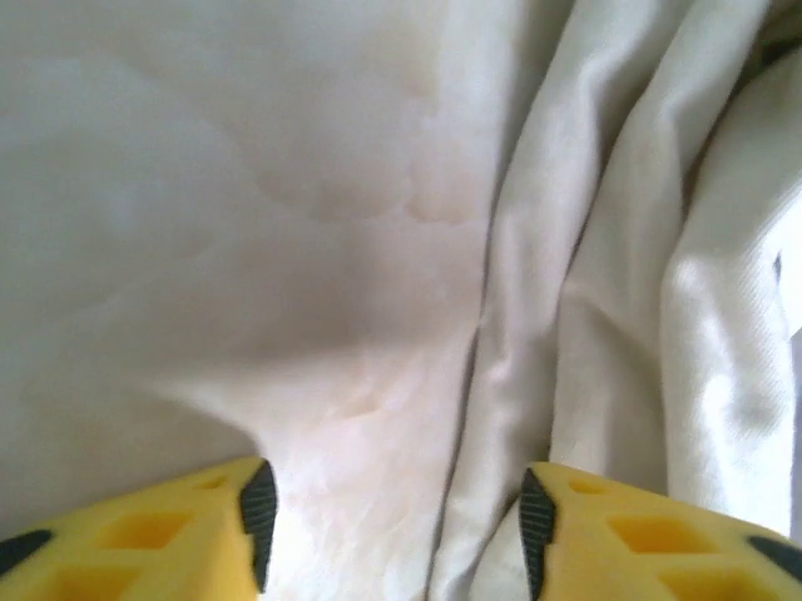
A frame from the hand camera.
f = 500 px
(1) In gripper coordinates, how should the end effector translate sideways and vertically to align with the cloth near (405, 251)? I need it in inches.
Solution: You'd move 0.1 in to the right and 1.4 in up.
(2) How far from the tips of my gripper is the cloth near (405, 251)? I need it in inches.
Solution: 1.9 in from the fingertips.
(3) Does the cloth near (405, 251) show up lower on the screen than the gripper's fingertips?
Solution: No.
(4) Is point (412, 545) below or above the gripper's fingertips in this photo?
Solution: Point (412, 545) appears below the gripper's fingertips in the photo.
